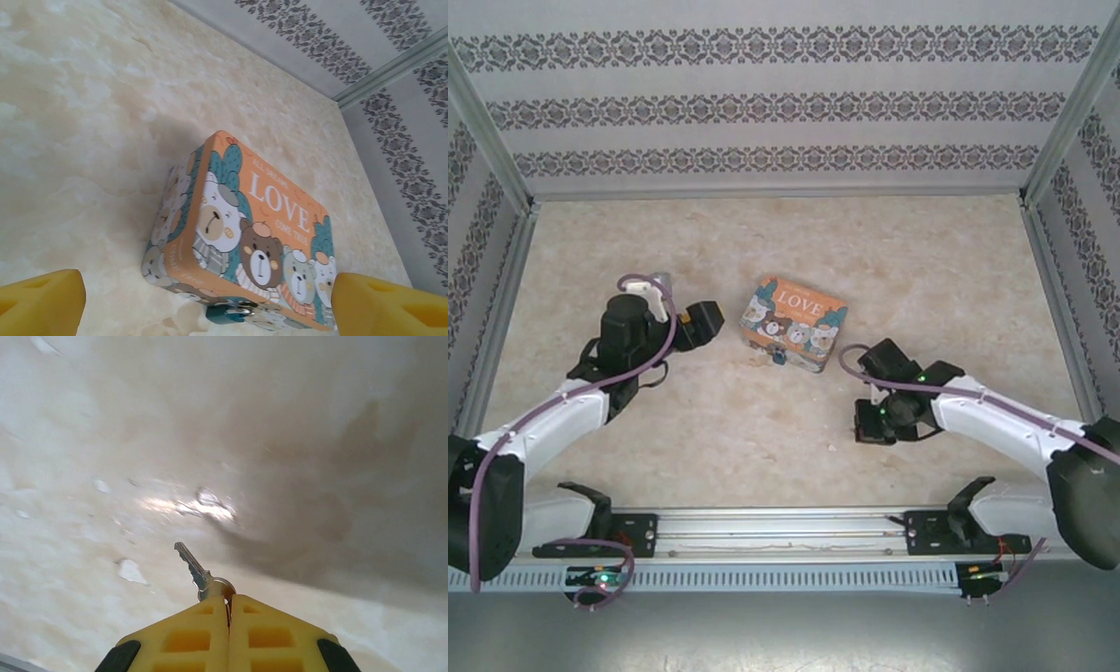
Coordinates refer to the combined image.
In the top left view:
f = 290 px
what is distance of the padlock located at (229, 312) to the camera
24.2 centimetres
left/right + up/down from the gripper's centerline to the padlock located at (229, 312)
right 1.8 centimetres, down 13.3 centimetres
